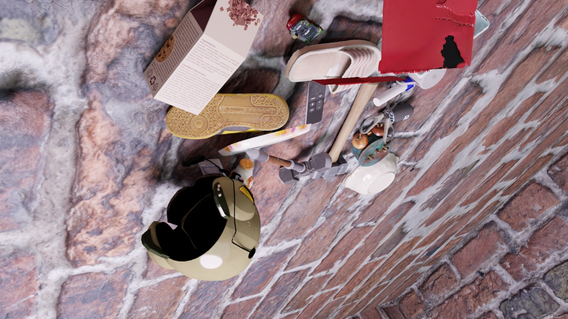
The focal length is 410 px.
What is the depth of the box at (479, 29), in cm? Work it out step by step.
Edge pixels: (480, 12), (422, 77)
Real size across the view ~ 20.0 cm
Size in the image = sqrt((480 - 422)**2 + (77 - 12)**2) = 87 px
Depth = focal length * real size / size in the image = 410 * 20.0 / 87 = 94.3 cm
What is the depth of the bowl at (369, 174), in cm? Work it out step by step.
Edge pixels: (344, 185), (398, 161)
Real size across the view ~ 19.8 cm
Size in the image = sqrt((398 - 344)**2 + (185 - 161)**2) = 59 px
Depth = focal length * real size / size in the image = 410 * 19.8 / 59 = 137.6 cm
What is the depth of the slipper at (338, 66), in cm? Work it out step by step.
Edge pixels: (284, 71), (380, 58)
Real size across the view ~ 20.6 cm
Size in the image = sqrt((380 - 284)**2 + (71 - 58)**2) = 97 px
Depth = focal length * real size / size in the image = 410 * 20.6 / 97 = 87.1 cm
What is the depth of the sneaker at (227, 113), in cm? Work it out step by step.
Edge pixels: (166, 122), (288, 107)
Real size across the view ~ 24.8 cm
Size in the image = sqrt((288 - 166)**2 + (122 - 107)**2) = 123 px
Depth = focal length * real size / size in the image = 410 * 24.8 / 123 = 82.7 cm
